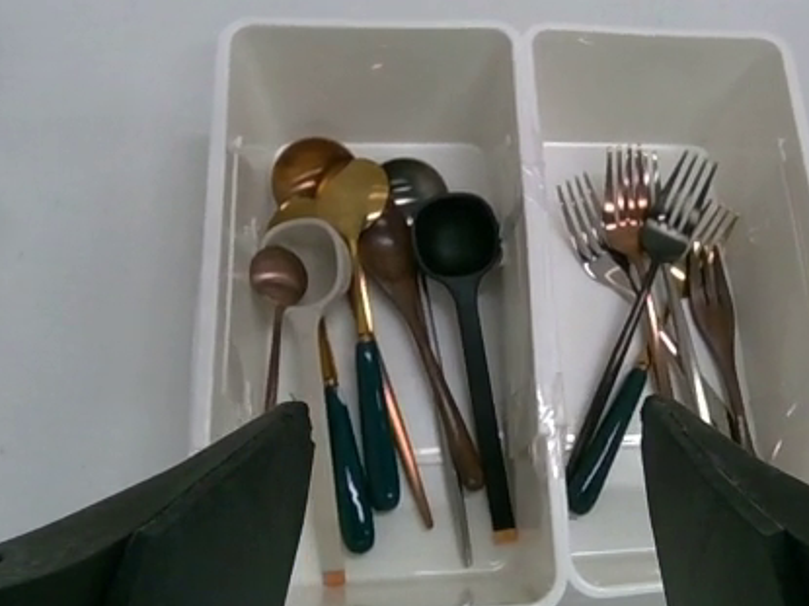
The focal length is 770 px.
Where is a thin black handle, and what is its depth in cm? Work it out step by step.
Position in the image: (466, 295)
Edges: (463, 287), (505, 539)
Span in pixels = √((505 − 463)² + (539 − 287)²) = 255 px
True span ≈ 12.6 cm
Depth = focal length × true span ÷ span in pixels = 770 × 12.6 ÷ 255 = 38.0 cm
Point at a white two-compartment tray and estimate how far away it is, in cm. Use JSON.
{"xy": [513, 113], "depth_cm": 36.1}
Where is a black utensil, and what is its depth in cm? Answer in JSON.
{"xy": [453, 227], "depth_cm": 39.9}
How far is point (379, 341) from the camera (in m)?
0.399
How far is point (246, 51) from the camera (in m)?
0.363
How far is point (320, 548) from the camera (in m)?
0.364
